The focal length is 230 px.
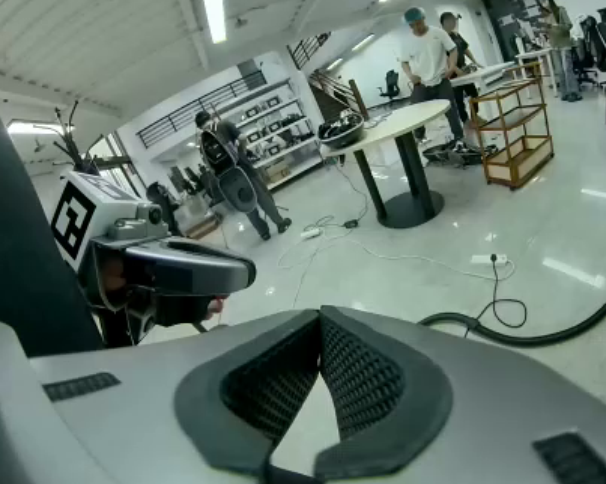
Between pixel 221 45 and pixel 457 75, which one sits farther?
pixel 221 45

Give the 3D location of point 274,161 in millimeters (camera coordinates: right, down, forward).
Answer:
(-580, -1562, 4271)

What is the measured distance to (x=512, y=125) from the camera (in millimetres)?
1061

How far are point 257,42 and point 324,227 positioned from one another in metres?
4.090

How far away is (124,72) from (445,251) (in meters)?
4.458

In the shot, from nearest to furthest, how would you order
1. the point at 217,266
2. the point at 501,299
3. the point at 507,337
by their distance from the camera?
the point at 217,266
the point at 507,337
the point at 501,299

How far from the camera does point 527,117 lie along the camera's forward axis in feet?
3.434

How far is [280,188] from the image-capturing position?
14.462ft

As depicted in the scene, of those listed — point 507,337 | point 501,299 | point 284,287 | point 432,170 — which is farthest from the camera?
point 432,170

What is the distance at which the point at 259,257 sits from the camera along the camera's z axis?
7.900 feet

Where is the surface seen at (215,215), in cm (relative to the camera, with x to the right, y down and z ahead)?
(-172.1, -48.1, 436.3)

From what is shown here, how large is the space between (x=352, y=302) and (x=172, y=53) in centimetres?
412.3

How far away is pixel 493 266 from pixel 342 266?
3.244ft

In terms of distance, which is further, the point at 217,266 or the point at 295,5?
the point at 295,5

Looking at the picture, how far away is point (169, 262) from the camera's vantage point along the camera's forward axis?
0.170m

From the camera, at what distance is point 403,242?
1.543 meters

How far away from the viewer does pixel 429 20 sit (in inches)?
135.21

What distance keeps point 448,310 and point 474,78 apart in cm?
249.2

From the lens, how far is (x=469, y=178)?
1.688 meters

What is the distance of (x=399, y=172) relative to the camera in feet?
8.242

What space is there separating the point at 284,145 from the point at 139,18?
3253 millimetres

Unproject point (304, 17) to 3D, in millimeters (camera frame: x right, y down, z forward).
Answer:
(-48, -3904, 2824)

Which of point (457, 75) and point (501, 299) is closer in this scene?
point (501, 299)
